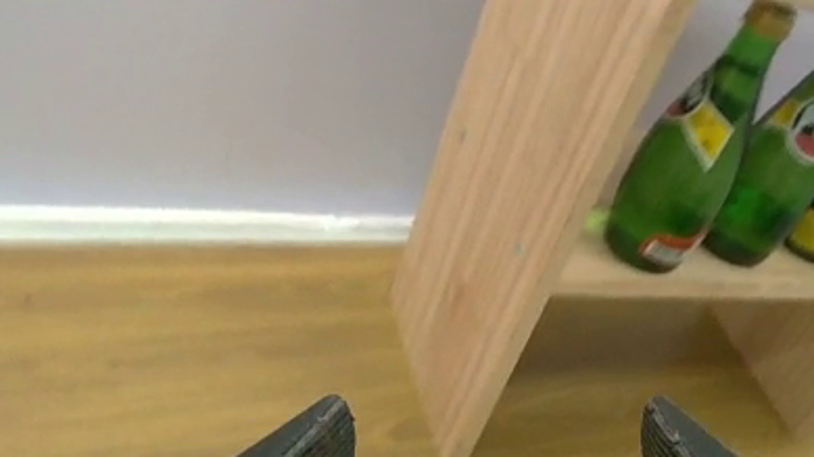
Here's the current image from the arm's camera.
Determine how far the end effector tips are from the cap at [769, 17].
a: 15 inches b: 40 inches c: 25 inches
a

